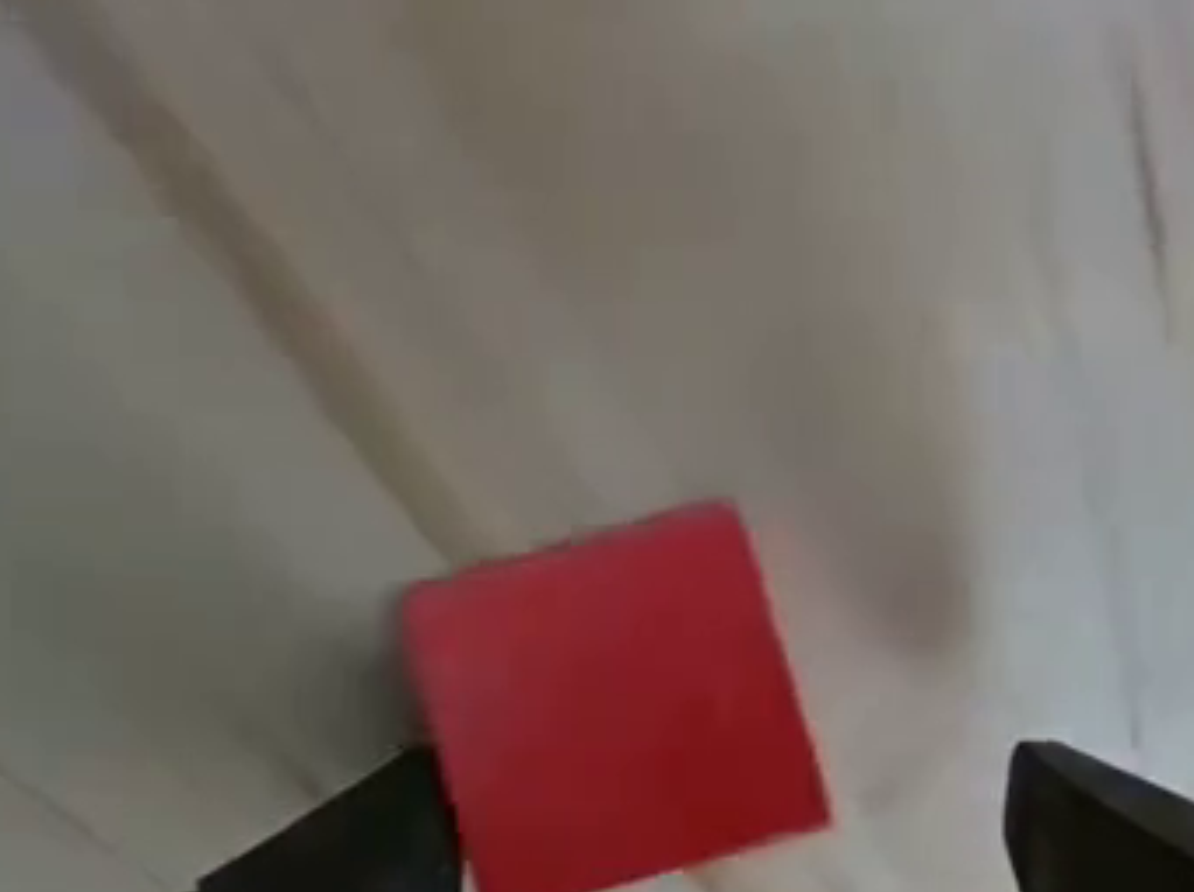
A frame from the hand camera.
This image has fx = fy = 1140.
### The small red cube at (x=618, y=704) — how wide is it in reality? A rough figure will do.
3 cm

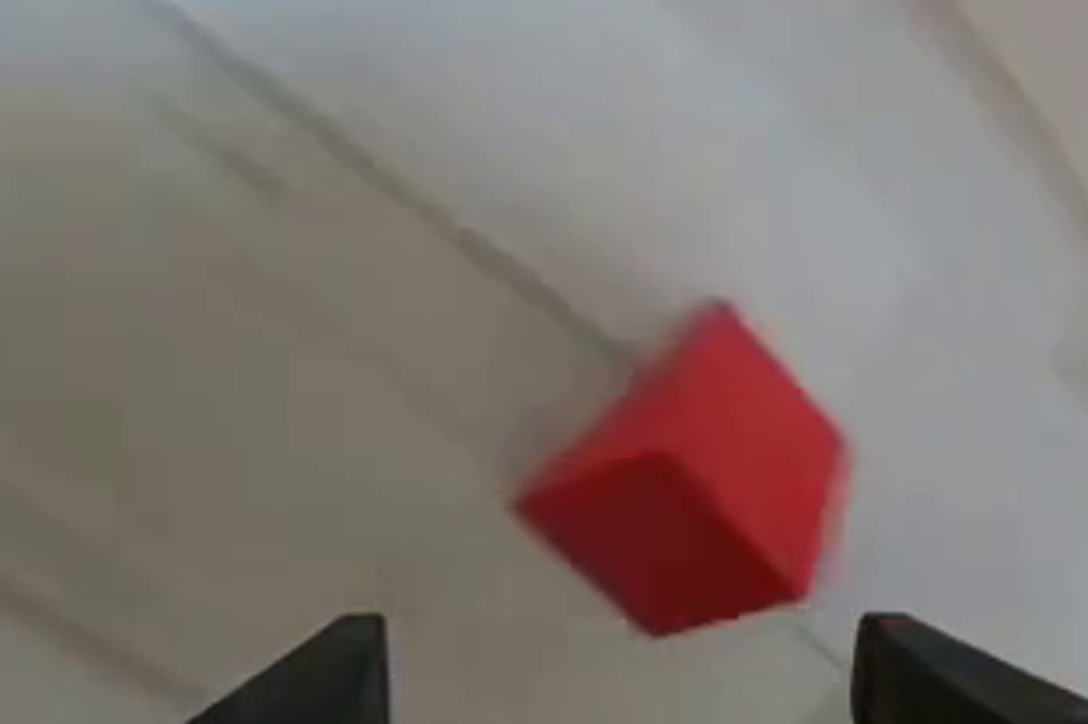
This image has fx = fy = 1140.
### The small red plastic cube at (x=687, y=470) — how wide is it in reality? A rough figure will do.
4 cm

